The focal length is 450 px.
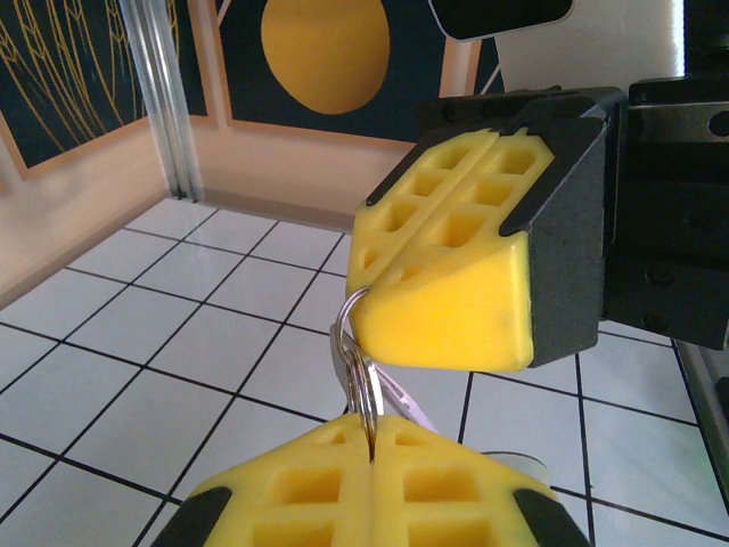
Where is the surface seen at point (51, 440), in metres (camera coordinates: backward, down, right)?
(-0.365, 0.134, -0.254)

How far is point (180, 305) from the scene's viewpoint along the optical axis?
501mm

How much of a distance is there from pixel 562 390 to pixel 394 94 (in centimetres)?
41.1

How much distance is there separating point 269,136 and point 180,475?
1.624 ft

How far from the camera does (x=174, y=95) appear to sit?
0.67 meters

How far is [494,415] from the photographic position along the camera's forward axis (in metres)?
0.40

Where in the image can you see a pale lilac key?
(412, 408)

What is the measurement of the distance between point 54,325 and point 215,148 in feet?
1.21

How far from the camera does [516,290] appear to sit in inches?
3.61

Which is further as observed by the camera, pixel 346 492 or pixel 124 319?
pixel 124 319

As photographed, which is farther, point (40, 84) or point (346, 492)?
point (40, 84)

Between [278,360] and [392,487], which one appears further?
[278,360]

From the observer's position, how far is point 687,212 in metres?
0.11

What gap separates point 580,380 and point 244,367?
0.32 metres

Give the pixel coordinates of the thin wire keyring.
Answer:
(365, 389)

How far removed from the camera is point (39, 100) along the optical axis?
51.2 cm

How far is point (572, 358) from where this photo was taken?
452mm

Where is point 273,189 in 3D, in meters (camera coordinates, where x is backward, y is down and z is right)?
(-0.731, -0.140, -0.143)

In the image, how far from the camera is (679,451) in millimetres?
371
